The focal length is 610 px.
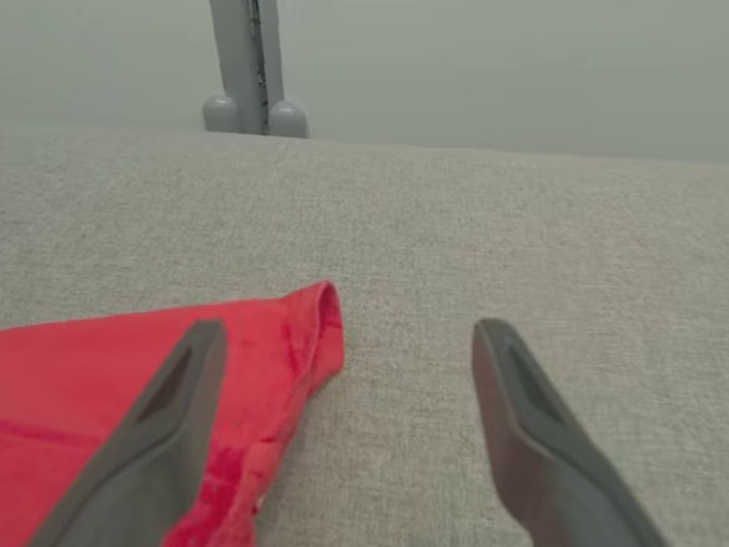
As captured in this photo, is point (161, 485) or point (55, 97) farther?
point (55, 97)

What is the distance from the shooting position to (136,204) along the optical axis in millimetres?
266

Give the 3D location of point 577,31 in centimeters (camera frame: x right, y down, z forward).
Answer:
(18.9, -21.7, 55.6)

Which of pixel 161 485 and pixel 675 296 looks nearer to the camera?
pixel 161 485

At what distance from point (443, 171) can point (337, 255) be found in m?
0.10

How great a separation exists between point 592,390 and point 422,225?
0.328ft

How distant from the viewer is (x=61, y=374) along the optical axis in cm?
17.6

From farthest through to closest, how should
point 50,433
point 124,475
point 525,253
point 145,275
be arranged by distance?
point 525,253, point 145,275, point 50,433, point 124,475

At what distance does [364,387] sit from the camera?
0.618 ft

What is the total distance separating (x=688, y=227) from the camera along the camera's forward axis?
271 mm

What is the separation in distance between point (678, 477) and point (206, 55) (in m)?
0.59

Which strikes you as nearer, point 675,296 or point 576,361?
point 576,361

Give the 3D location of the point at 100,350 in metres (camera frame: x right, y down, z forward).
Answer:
(-0.081, 0.024, 0.183)

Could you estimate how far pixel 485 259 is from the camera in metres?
0.24

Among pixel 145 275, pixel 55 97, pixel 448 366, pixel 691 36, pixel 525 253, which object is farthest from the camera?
pixel 55 97

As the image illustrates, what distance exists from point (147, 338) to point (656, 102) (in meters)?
0.56

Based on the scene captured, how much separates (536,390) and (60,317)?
0.567 ft

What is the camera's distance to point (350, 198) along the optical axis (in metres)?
0.28

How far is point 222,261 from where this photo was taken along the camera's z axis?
0.23 m

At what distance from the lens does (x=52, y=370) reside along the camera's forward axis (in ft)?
0.58

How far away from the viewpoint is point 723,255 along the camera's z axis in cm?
25.4

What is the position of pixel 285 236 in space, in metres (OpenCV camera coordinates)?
(-0.033, -0.015, 0.249)

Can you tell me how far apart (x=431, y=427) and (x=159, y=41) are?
1.871 ft
